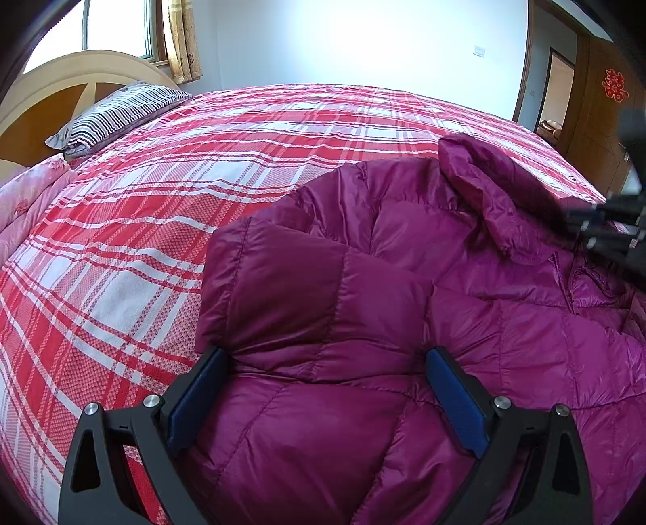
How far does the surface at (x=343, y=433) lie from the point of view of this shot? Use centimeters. roughly 7.7 cm
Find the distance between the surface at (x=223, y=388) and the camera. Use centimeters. roughly 9.5 cm
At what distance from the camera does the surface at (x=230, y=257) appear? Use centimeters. roughly 11.0 cm
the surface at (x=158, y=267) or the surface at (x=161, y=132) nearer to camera the surface at (x=158, y=267)
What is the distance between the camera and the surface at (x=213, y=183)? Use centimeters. roughly 21.5 cm
